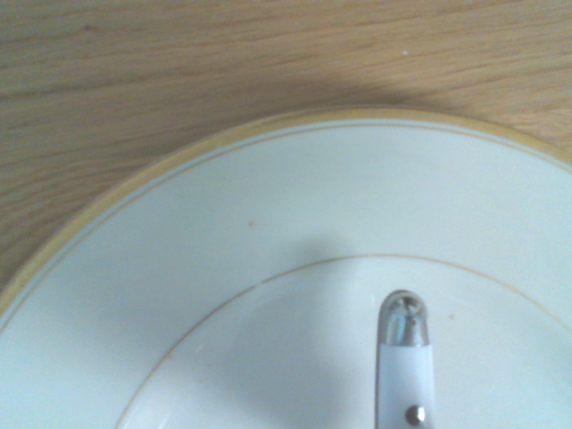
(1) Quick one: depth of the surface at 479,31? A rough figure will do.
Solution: roughly 18 cm
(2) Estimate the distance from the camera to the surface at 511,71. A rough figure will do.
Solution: roughly 18 cm
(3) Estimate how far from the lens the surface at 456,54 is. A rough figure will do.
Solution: roughly 18 cm
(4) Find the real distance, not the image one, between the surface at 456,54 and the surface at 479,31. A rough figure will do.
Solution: roughly 1 cm
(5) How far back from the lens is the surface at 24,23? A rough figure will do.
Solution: roughly 16 cm
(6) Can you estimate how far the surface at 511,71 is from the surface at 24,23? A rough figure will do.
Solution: roughly 15 cm
